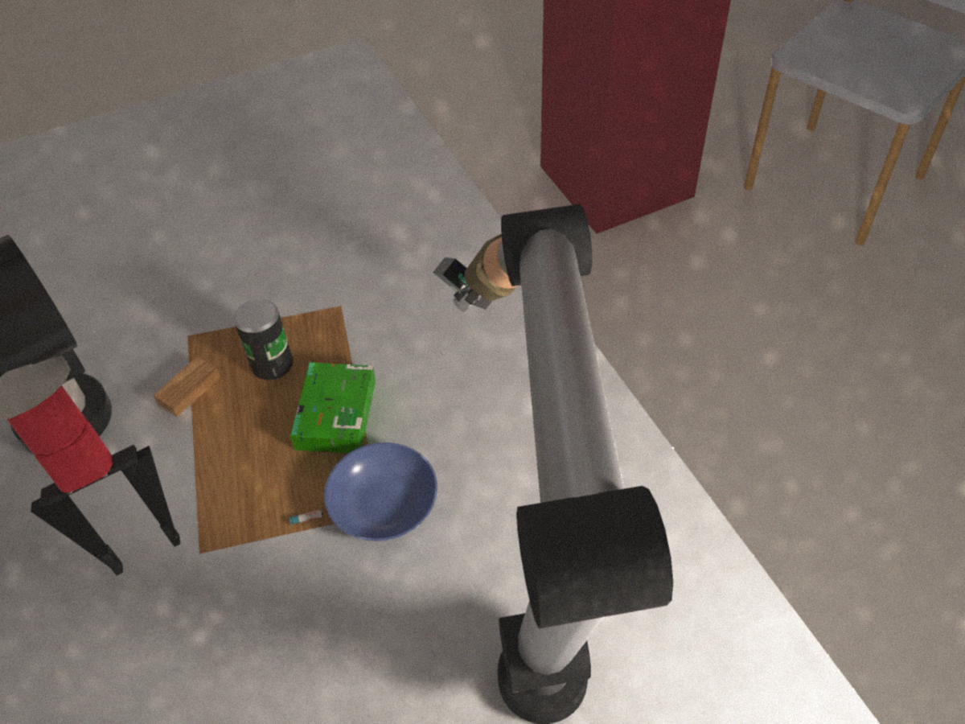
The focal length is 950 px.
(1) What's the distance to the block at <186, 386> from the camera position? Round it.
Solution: 1.4m
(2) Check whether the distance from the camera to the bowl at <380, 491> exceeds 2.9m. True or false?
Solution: False
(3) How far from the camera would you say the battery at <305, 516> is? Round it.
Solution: 1.3m
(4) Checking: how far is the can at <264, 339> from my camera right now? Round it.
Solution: 1.4m
